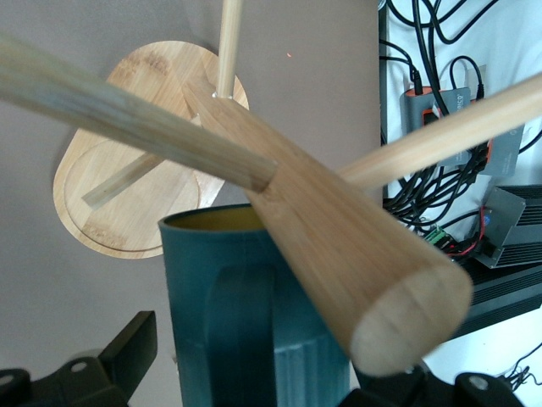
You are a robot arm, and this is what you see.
**Question:** Tell me the distance from the viewpoint to the cup near x=246, y=322. (Unit: centimetres) Reply in plain English.
**Answer:** Approximately 9.0 centimetres.

**Question:** Tell me the distance from the viewpoint to the surface at x=528, y=180. (Unit: centimetres) Reply in plain English.
**Answer:** Approximately 53.1 centimetres.

**Question:** Tell me the distance from the viewpoint to the surface at x=218, y=182. (Unit: centimetres) Reply in plain English.
**Answer:** Approximately 33.7 centimetres.

**Question:** Tell me the distance from the viewpoint to the surface at x=150, y=176. (Unit: centimetres) Reply in plain English.
**Answer:** Approximately 31.0 centimetres.

**Question:** Tell me the distance from the viewpoint to the surface at x=434, y=377. (Unit: centimetres) Reply in plain English.
**Answer:** Approximately 10.5 centimetres.

**Question:** Tell me the distance from the viewpoint to the surface at x=316, y=117. (Unit: centimetres) Reply in plain English.
**Answer:** Approximately 35.1 centimetres.

**Question:** Distance from the cup near x=246, y=322 to the surface at x=218, y=182? (Unit: centimetres) Reply in plain English.
**Answer:** Somewhere around 25.8 centimetres.

**Question:** How far away from the viewer does the surface at x=11, y=278 sit? (Unit: centimetres) Reply in plain English.
**Answer:** Looks like 31.9 centimetres.

